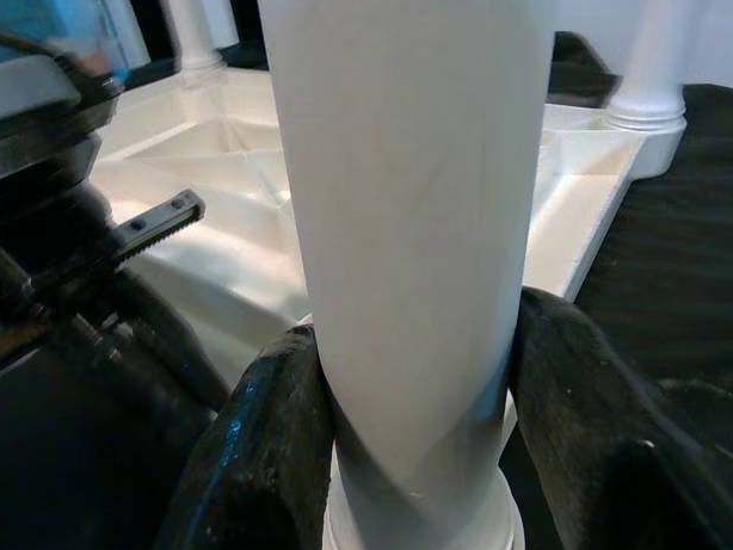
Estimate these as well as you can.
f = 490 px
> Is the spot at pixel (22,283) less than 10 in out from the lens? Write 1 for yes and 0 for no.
1
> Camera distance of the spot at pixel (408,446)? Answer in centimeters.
Approximately 8 cm.
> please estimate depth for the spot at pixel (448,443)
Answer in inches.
It's 3 in away.
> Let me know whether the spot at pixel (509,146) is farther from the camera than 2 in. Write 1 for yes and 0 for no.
1
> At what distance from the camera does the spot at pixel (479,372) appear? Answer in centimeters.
Estimated at 8 cm.
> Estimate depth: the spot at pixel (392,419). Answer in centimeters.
Looks like 8 cm.
